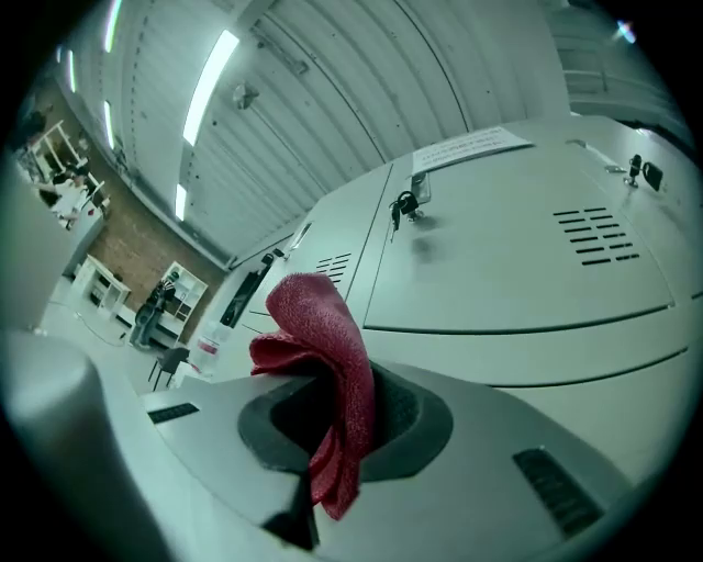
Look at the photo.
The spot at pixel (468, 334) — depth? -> ~3.6 inches
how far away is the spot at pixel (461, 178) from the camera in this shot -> ~7.2 inches
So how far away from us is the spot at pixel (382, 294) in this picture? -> ~5.9 inches
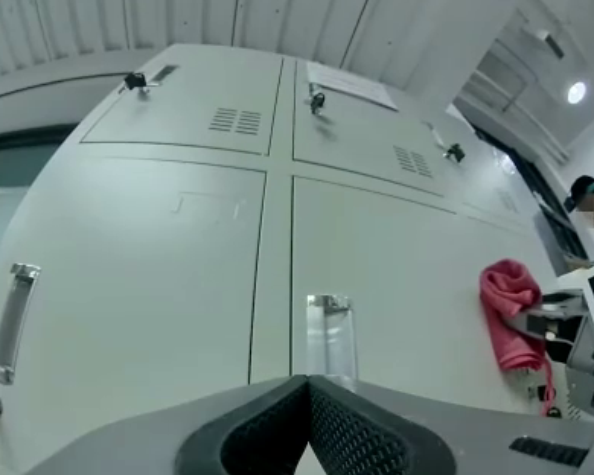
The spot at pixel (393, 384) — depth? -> ~6.5 inches
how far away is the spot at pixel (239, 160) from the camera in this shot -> ~10.5 inches
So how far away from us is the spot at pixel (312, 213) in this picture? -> ~9.7 inches
